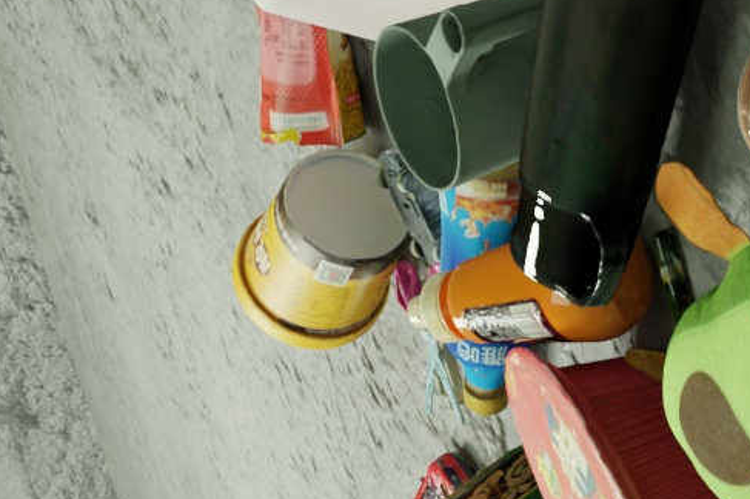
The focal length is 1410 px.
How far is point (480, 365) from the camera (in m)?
0.817
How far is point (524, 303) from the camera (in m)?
0.731
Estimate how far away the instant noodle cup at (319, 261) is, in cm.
102.0
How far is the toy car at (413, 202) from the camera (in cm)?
93.9
